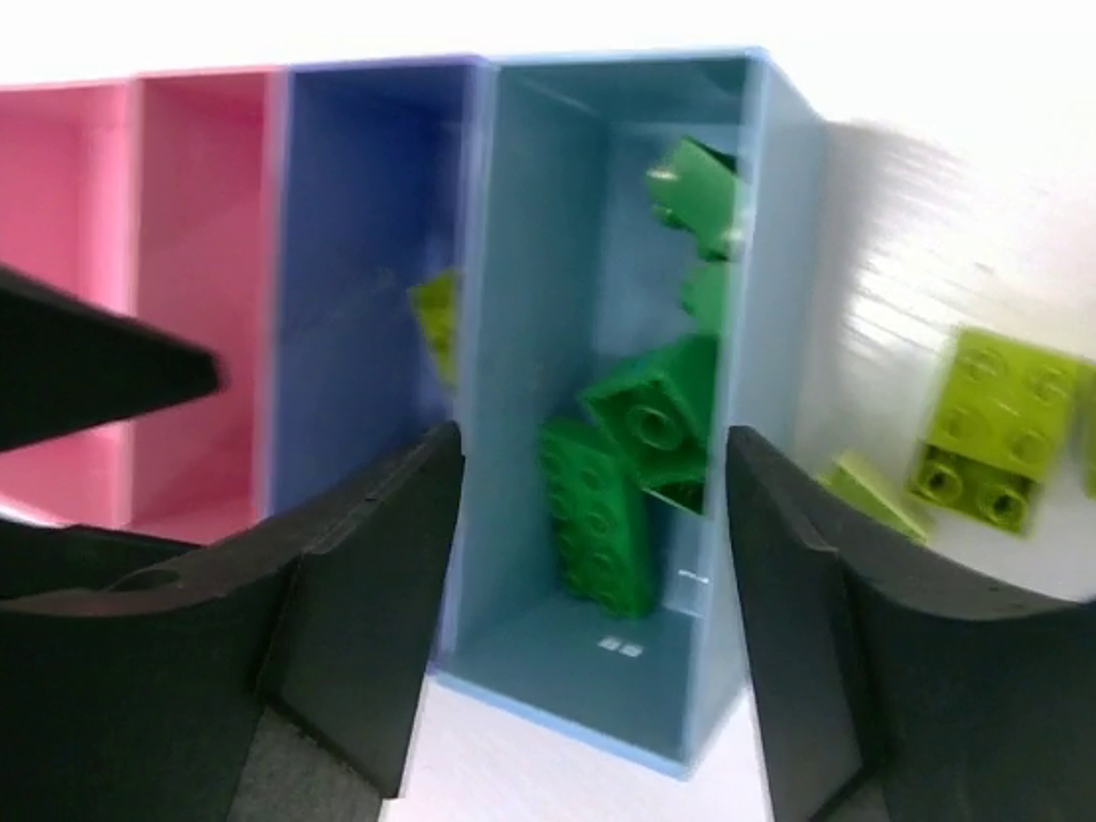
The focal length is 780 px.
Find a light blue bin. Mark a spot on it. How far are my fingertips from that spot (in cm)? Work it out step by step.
Where the fingertips would meet: pixel (590, 442), depth ≈ 14.9 cm
Light blue bin: pixel (574, 271), depth ≈ 24.4 cm
Ahead = object depth − fingertip depth = 24.4 − 14.9 = 9.5 cm
Right of the fingertips ≈ -0.9 cm
Down from the fingertips ≈ -4.2 cm
Straight-line distance = √(ahead² + right² + down²) = √(9.5² + (-0.9)² + (-4.2)²) = 10.4 cm
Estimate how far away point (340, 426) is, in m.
0.26
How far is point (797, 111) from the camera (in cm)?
19.1
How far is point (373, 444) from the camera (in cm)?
28.0
